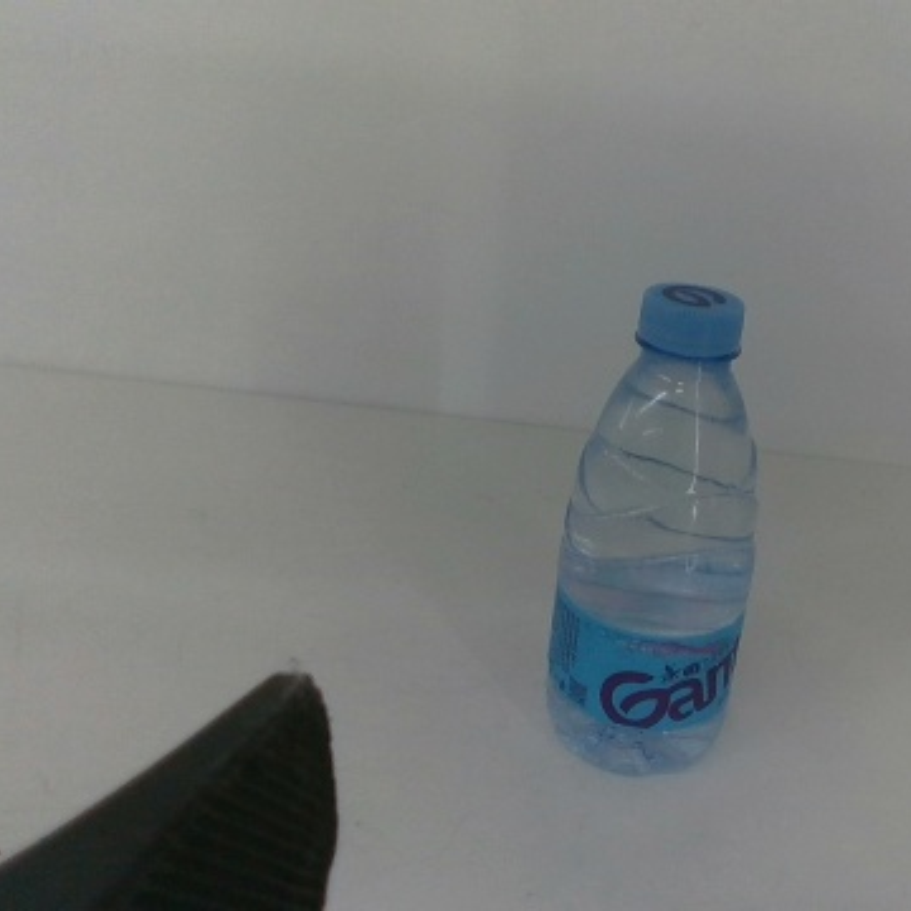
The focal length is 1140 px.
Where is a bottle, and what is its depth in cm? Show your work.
Position in the image: (654, 583)
Endpoints: (623, 773), (698, 287)
Apparent span = √((698 − 623)² + (773 − 287)²) = 492 px
Real span ≈ 16.4 cm
Depth = focal length × real span / apparent span = 1140 × 16.4 / 492 = 38.0 cm
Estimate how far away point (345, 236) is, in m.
0.603
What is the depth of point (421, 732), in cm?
40.2
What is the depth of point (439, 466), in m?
0.596
